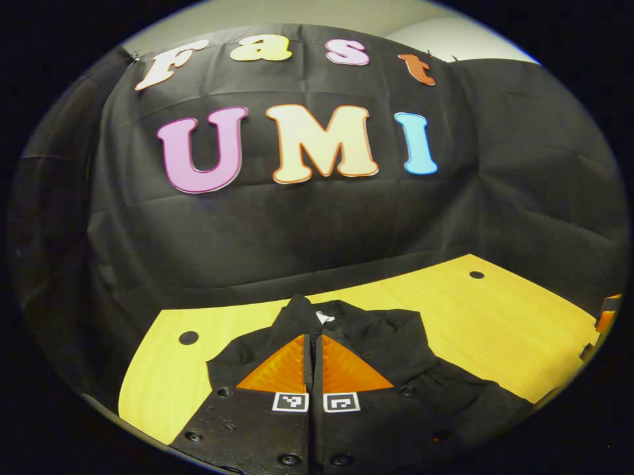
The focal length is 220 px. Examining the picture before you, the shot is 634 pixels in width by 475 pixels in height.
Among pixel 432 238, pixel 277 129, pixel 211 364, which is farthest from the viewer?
pixel 432 238

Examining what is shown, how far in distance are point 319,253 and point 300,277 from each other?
107 mm

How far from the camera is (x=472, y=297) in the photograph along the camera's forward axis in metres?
0.390

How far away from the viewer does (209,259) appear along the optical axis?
22.83 inches

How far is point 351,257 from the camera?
691 mm

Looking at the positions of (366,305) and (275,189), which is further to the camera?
(275,189)

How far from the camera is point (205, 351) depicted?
300 mm

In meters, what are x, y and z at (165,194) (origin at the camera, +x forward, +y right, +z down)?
(0.494, -0.454, -0.149)

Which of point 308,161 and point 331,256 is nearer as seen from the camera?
point 308,161

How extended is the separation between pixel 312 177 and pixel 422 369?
0.577m

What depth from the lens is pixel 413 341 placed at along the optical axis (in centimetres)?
28.5

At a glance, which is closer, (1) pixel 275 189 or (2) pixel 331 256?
(1) pixel 275 189

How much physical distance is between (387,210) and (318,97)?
1.576 ft

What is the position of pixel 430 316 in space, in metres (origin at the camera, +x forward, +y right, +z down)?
(0.367, 0.241, 0.191)

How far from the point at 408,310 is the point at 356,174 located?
45.3 centimetres

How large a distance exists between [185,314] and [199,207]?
0.339 metres

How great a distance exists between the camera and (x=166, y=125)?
1.396ft

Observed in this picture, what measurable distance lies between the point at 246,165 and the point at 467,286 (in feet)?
2.341

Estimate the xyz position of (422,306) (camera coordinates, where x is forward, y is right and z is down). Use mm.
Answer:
(409, 242, 178)

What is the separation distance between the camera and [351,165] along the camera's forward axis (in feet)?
1.930

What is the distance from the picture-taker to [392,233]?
0.704 m

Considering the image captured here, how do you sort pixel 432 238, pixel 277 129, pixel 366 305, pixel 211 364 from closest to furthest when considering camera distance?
1. pixel 211 364
2. pixel 366 305
3. pixel 277 129
4. pixel 432 238

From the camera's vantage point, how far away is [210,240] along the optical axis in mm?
567
